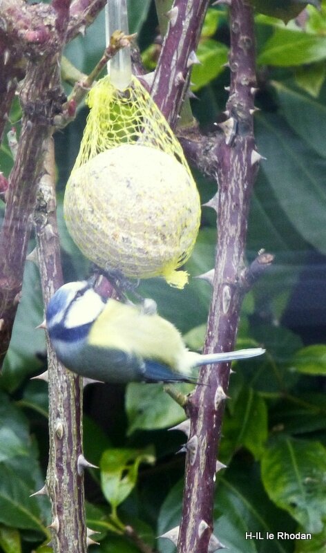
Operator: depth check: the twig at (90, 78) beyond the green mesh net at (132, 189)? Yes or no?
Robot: No
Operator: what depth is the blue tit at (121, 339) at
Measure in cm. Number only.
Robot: 51.7
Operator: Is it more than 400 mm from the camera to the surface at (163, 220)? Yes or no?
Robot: Yes
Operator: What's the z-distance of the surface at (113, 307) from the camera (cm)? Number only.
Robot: 51.1
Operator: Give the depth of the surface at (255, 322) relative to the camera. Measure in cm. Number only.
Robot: 70.5
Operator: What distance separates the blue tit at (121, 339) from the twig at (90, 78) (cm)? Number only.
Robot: 16.0
